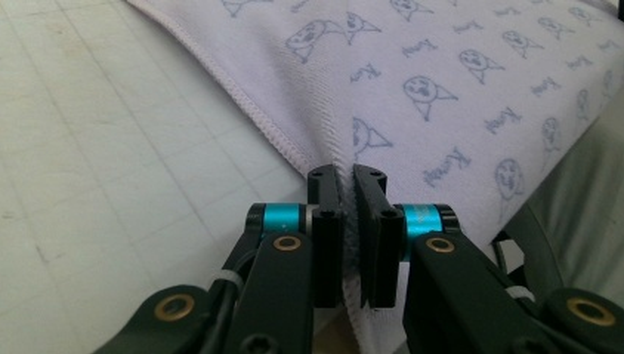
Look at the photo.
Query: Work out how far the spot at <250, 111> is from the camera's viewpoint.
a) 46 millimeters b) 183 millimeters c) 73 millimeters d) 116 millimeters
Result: d) 116 millimeters
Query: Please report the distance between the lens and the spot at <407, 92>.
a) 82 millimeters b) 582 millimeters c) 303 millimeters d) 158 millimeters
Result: d) 158 millimeters
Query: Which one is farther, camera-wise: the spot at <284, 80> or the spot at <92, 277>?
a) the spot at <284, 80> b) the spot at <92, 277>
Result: a) the spot at <284, 80>
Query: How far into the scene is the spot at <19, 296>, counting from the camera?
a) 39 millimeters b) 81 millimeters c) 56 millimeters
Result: b) 81 millimeters
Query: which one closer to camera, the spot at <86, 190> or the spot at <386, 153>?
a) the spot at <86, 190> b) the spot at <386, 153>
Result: a) the spot at <86, 190>
